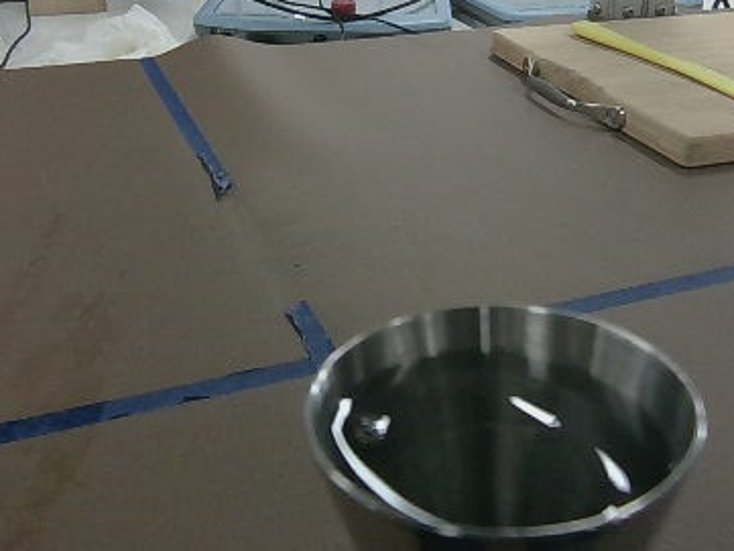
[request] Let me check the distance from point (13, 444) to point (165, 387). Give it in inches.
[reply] My estimate is 1.9 inches.
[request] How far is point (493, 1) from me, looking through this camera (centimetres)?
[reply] The depth is 115.5 centimetres.
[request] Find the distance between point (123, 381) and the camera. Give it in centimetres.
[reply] It's roughly 32.6 centimetres from the lens.
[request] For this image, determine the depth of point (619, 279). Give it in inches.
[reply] Approximately 15.2 inches.
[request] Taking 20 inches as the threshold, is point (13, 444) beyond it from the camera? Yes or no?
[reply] No
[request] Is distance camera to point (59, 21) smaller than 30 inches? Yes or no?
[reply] No
